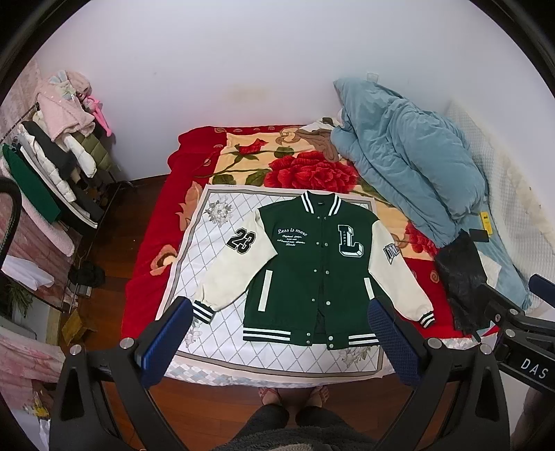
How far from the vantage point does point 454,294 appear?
0.627 metres

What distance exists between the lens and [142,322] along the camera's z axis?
637mm

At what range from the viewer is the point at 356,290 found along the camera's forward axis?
2.343ft

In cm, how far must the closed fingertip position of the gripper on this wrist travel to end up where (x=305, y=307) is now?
59.8

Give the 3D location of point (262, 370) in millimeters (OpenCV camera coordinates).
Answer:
(-58, 440, 589)

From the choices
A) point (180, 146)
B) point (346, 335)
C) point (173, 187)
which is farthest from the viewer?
point (180, 146)

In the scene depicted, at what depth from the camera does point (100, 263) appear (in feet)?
4.078

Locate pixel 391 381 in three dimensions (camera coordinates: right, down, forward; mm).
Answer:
(644, 844, 877)

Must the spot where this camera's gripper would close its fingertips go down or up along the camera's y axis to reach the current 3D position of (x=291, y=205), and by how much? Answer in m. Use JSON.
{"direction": "up", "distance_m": 0.169}

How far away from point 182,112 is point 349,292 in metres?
1.507

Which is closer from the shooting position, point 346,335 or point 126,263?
point 346,335

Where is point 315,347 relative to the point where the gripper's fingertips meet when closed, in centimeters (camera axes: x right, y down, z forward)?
(11.5, 32.8, 48.4)

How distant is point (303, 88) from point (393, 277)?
1.199m

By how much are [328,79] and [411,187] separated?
84.0 cm

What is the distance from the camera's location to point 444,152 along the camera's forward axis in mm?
666

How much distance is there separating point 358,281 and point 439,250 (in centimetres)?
48.7

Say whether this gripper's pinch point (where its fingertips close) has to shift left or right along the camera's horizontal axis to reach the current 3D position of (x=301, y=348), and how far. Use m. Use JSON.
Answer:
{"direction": "right", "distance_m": 0.069}

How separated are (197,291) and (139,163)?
151.9cm

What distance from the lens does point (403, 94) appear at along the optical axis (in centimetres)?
103.4

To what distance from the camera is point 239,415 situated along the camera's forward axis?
801mm

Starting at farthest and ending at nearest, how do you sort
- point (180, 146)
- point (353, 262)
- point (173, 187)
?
1. point (180, 146)
2. point (173, 187)
3. point (353, 262)

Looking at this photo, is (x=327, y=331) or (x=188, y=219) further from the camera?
(x=188, y=219)

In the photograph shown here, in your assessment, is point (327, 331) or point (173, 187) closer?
point (327, 331)

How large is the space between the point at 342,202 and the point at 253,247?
453 millimetres

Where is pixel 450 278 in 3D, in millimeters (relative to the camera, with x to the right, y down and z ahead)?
(714, 180, 662)

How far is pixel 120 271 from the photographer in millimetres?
1218

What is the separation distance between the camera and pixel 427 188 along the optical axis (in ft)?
2.582
